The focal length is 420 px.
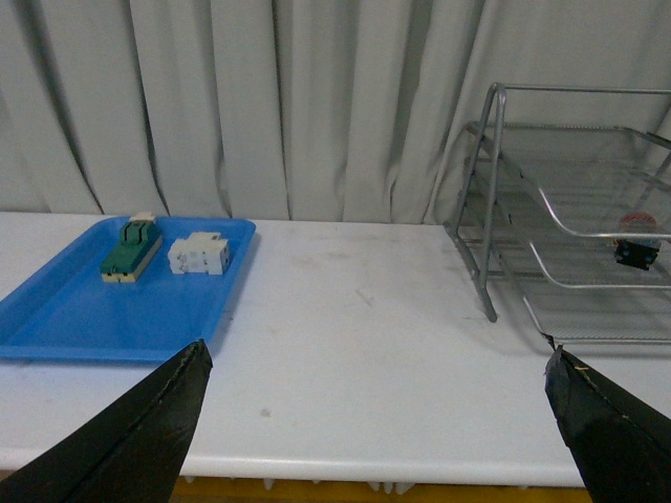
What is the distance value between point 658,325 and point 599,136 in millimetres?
306

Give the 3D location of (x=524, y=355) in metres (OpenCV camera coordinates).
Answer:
(0.222, 0.115, 0.487)

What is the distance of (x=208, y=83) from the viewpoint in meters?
0.63

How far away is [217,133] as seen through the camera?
2.226ft

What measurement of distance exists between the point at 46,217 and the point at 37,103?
0.21 metres

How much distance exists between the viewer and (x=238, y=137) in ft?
2.20

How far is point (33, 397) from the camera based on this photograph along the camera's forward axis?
413 mm

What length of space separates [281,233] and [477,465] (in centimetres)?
48.4

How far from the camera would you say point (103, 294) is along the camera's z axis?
0.56 m

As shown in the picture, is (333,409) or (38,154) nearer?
(333,409)

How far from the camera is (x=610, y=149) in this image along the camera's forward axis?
0.67 m

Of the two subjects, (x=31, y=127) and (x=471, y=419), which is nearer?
(x=471, y=419)

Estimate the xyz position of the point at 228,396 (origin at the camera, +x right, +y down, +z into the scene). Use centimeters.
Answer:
(-10.8, 14.0, 42.1)

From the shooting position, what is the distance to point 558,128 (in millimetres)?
652

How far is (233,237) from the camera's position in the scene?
27.70 inches

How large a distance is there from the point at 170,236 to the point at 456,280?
0.47m

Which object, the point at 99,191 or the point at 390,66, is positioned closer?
the point at 390,66
